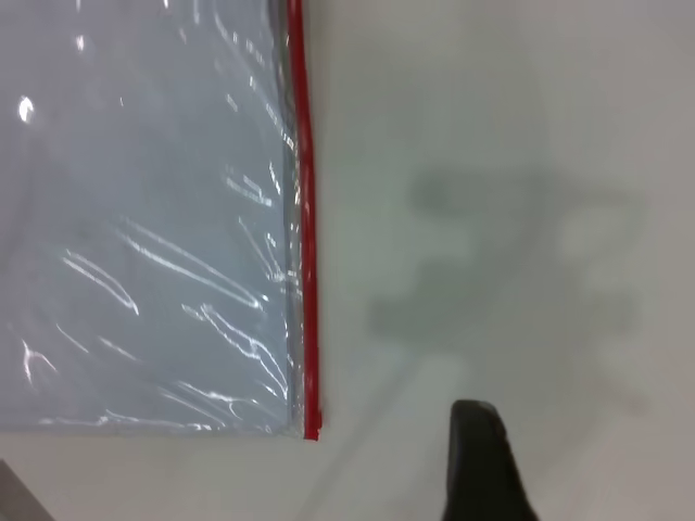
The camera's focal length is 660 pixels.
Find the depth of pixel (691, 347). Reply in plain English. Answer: Approximately 411 millimeters.
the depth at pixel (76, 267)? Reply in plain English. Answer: Estimated at 431 millimeters.
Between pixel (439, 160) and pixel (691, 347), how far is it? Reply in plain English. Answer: Close to 194 millimeters.
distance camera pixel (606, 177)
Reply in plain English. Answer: 404 millimeters or so.
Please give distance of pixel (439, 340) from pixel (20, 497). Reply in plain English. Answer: I'd say 300 millimeters.
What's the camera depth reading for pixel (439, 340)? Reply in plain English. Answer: The depth is 420 millimeters.
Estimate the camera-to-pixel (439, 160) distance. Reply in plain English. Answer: It's about 409 millimeters away.
